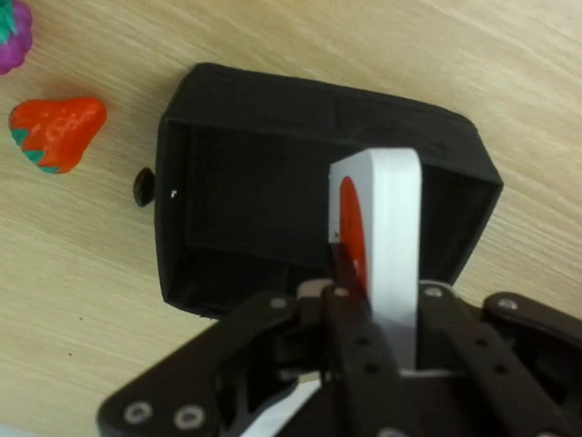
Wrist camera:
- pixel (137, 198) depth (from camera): 26.6 centimetres.
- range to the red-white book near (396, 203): 11.8 centimetres.
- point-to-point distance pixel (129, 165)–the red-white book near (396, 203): 23.0 centimetres.
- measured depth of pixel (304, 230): 32.3 centimetres.
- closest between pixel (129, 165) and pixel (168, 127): Pixel (168, 127).
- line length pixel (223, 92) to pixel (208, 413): 17.5 centimetres.
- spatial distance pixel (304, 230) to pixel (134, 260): 14.3 centimetres.
